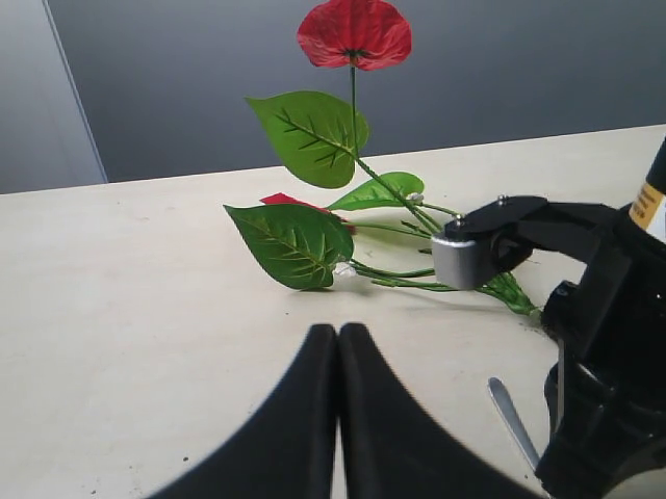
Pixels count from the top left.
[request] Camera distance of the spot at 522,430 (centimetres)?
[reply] 31.8 centimetres.
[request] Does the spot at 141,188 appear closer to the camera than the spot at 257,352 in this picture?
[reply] No.
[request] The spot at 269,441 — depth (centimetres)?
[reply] 7.1 centimetres.
